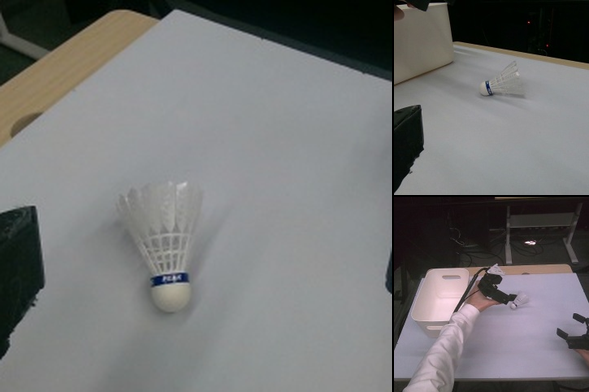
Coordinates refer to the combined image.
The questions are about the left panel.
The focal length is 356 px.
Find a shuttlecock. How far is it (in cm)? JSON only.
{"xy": [164, 248], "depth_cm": 23.4}
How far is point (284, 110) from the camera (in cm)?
36.7
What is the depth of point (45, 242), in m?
0.28
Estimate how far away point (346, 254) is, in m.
0.27
